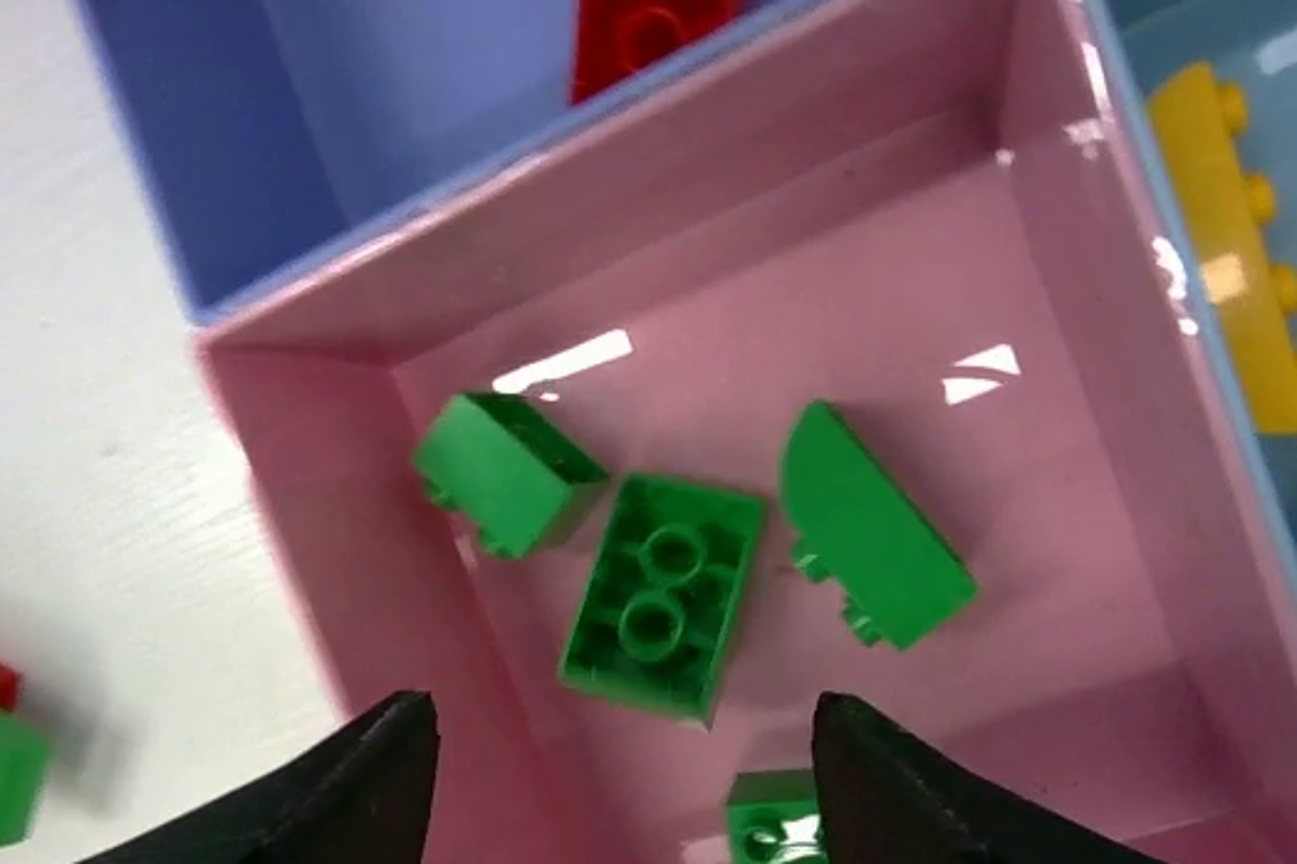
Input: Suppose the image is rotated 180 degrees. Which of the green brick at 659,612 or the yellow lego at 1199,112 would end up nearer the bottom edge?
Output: the yellow lego
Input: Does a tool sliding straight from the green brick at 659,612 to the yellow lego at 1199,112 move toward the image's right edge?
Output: yes
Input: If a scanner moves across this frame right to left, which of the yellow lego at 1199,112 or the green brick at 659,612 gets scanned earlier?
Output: the yellow lego
